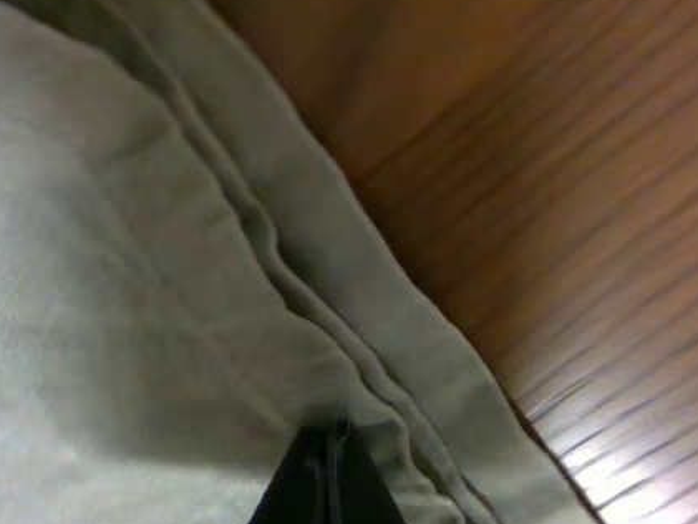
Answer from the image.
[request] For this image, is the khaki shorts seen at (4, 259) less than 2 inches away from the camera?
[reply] No
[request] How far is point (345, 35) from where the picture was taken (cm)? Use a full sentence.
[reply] From the viewpoint of this photo, point (345, 35) is 8.0 centimetres away.
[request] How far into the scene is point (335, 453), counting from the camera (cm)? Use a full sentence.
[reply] Looking through the camera, point (335, 453) is about 8.1 centimetres away.
